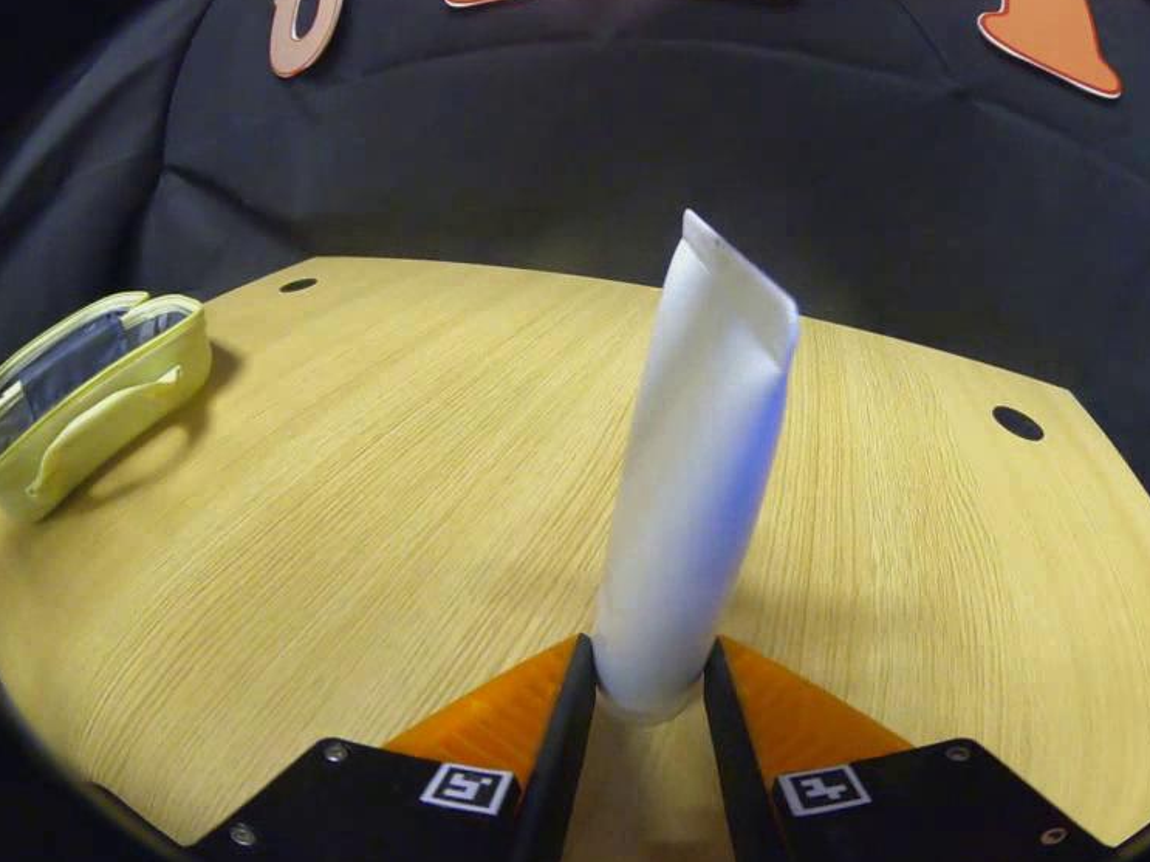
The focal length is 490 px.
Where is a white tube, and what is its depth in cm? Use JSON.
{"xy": [723, 335], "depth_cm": 8.9}
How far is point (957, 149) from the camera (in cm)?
28.5
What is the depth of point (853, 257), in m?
0.408
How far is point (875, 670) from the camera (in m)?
0.166
